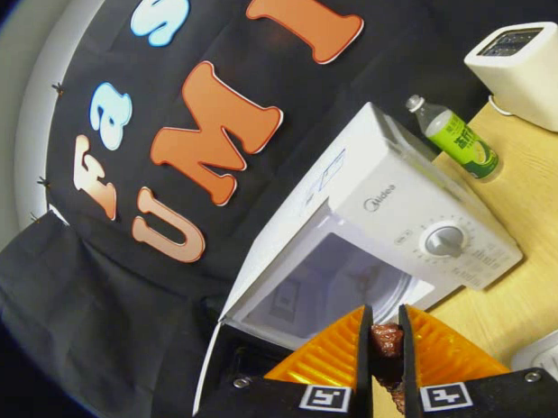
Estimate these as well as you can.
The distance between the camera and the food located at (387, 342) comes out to 0.099 m.
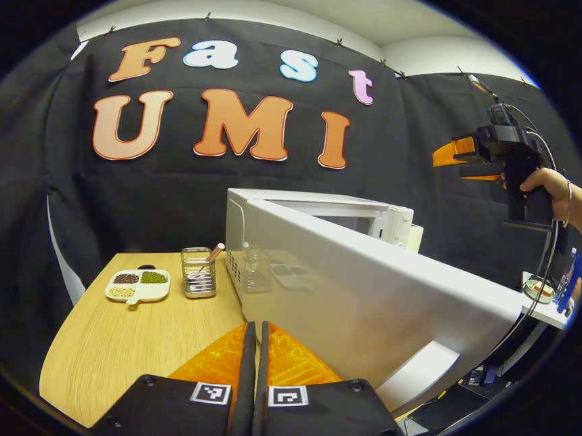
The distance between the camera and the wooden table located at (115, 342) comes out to 0.205 m.
